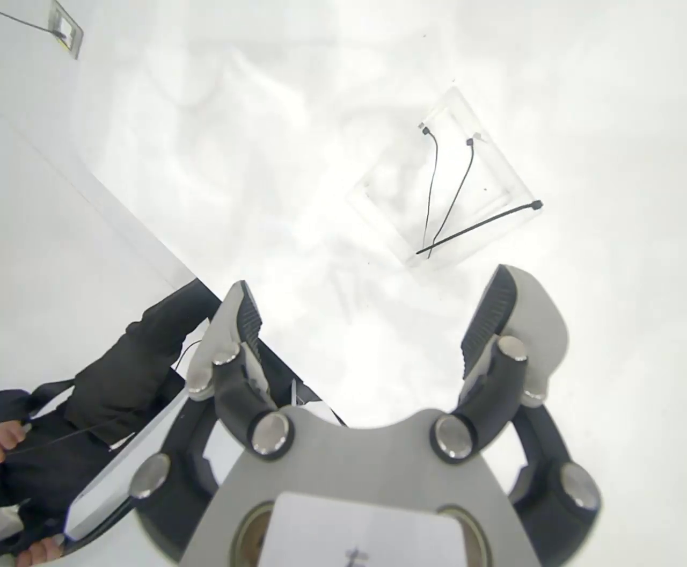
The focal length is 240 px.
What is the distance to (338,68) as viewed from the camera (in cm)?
17.6

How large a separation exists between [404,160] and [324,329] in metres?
0.199

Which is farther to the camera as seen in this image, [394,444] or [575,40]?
[575,40]

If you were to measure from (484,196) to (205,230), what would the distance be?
0.276 m

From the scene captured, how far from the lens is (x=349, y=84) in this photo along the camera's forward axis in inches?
7.03

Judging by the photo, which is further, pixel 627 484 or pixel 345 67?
pixel 627 484

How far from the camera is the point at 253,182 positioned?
0.226m

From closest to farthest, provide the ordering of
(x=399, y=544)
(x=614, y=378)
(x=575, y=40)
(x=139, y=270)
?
(x=399, y=544) < (x=575, y=40) < (x=614, y=378) < (x=139, y=270)

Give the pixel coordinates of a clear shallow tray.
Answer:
(504,176)

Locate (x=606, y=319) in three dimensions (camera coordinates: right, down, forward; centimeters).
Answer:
(20.5, 4.6, 20.2)

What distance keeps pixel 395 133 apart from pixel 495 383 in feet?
0.589

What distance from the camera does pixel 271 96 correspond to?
0.633 feet

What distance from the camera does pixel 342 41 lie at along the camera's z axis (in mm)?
169

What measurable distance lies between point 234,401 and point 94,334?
236.3cm

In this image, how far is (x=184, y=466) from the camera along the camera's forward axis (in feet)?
0.207

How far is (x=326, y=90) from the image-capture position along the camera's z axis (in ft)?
0.601

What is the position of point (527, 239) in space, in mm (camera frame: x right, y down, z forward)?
(132, -21, 193)

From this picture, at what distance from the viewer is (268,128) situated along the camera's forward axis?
0.204m
